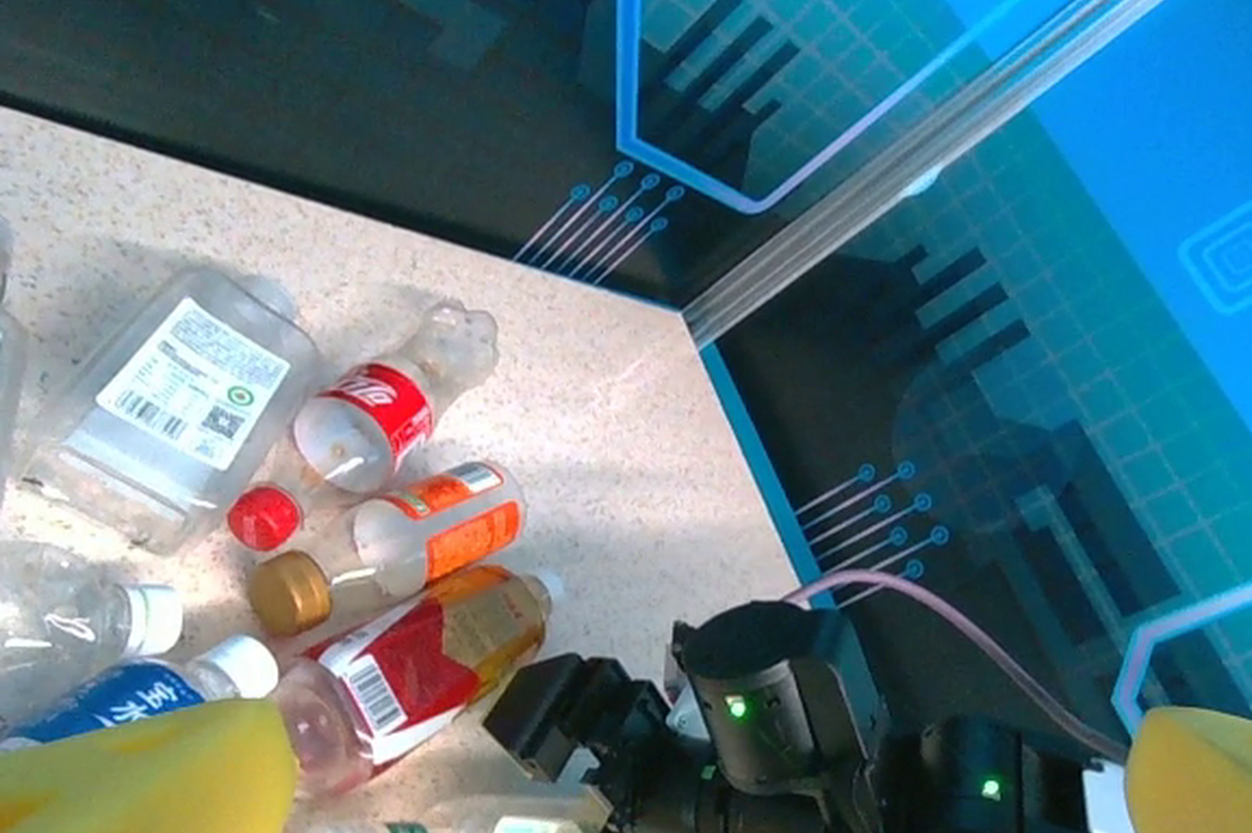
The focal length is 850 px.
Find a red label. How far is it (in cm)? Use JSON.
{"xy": [378, 389], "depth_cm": 48.0}
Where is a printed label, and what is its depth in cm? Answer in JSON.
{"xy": [200, 382], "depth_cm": 40.9}
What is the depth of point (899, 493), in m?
0.859
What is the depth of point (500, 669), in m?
0.446
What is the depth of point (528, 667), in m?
0.442
